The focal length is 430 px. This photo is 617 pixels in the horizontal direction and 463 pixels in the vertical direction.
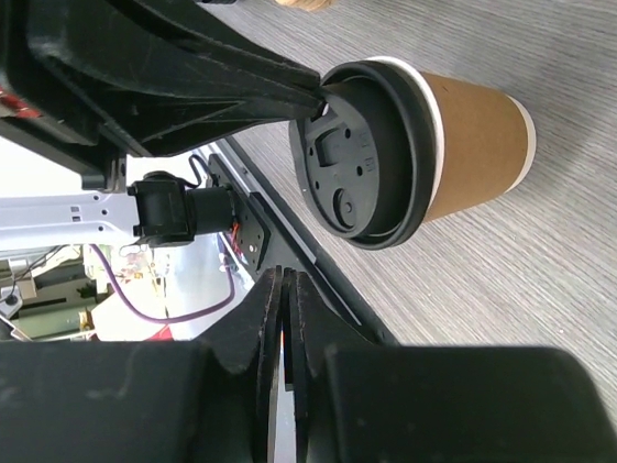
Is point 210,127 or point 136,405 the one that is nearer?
point 136,405

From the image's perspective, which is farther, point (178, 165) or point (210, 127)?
point (178, 165)

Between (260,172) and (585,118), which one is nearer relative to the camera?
(585,118)

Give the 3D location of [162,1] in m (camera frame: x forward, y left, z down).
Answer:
(0.137, 0.048, -0.075)

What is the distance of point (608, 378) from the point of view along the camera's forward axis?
0.721ft

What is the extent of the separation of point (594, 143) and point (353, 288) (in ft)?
0.78

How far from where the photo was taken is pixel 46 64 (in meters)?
0.11

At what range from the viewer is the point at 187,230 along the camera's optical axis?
529mm

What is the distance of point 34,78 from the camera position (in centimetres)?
10.8

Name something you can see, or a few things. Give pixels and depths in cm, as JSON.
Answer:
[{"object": "takeout coffee", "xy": [425, 149], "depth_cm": 17.4}]

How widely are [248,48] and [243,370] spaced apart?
0.446 ft

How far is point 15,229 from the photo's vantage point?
406mm

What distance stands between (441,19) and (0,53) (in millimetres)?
254

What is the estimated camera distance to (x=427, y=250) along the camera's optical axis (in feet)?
1.02

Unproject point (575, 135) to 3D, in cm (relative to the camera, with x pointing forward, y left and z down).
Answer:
(21.7, -13.3, -4.8)

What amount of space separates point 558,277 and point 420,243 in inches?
3.86

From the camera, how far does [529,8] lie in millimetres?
227

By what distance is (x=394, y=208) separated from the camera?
0.599 ft
